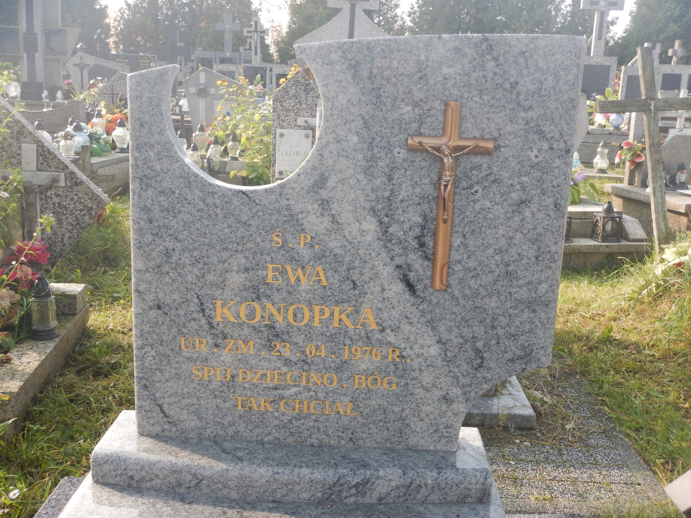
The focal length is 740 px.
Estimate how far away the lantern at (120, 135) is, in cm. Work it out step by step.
Edges: (120, 118), (120, 152)
Physical size ≈ 29.1 cm
Size in pixels = 152 - 118 = 34 px
Depth = focal length * physical size / size in pixels = 740 * 29.1 / 34 = 633.4 cm
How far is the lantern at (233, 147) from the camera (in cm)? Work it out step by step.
Edges: (232, 133), (237, 160)
Physical size ≈ 26.5 cm
Size in pixels = sqrt((237 - 232)^2 + (160 - 133)^2) = 27 px
Depth = focal length * physical size / size in pixels = 740 * 26.5 / 27 = 726.3 cm
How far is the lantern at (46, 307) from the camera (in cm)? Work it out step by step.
Edges: (43, 275), (44, 340)
Physical size ≈ 23.3 cm
Size in pixels = sqrt((44 - 43)^2 + (340 - 275)^2) = 65 px
Depth = focal length * physical size / size in pixels = 740 * 23.3 / 65 = 265.3 cm
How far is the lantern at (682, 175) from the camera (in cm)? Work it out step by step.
Edges: (681, 162), (681, 188)
Physical size ≈ 25.0 cm
Size in pixels = 188 - 162 = 26 px
Depth = focal length * physical size / size in pixels = 740 * 25.0 / 26 = 711.5 cm
